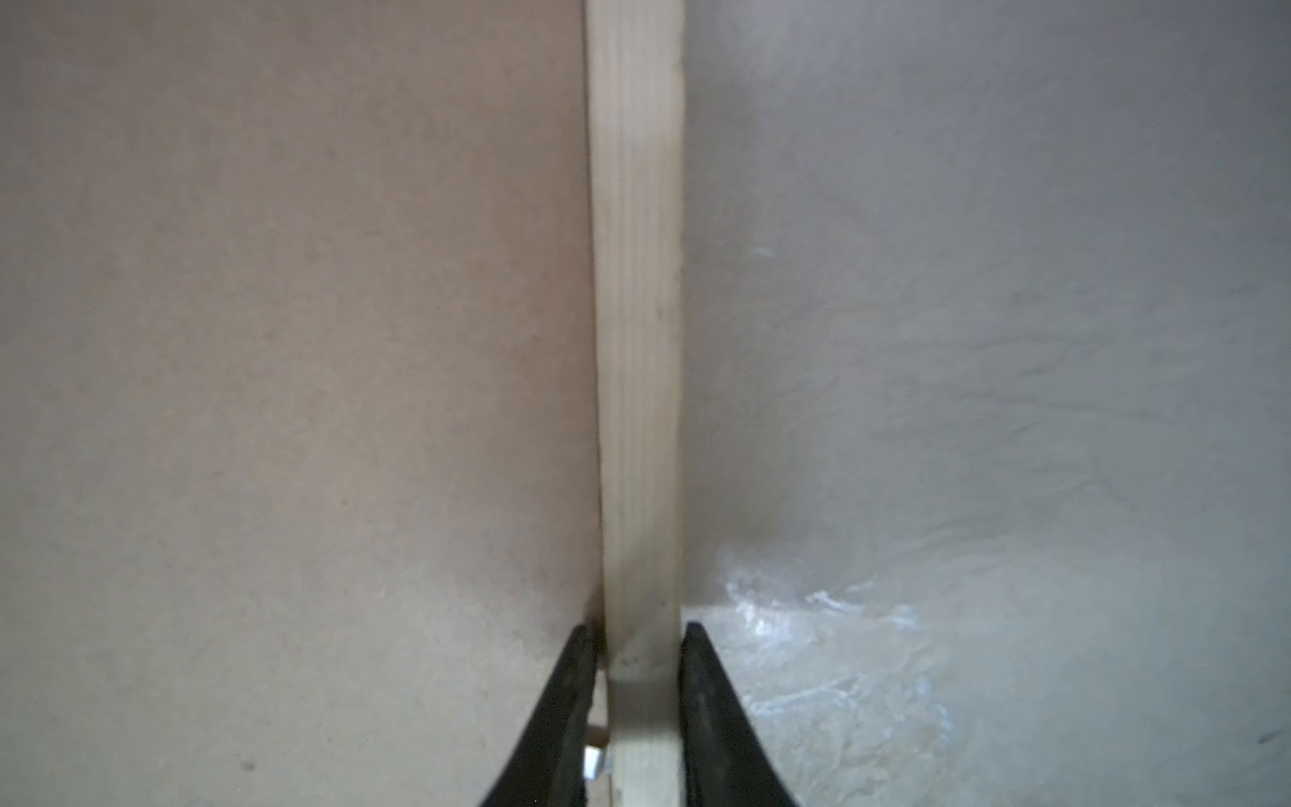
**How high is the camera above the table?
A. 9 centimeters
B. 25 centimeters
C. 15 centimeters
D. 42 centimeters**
A.

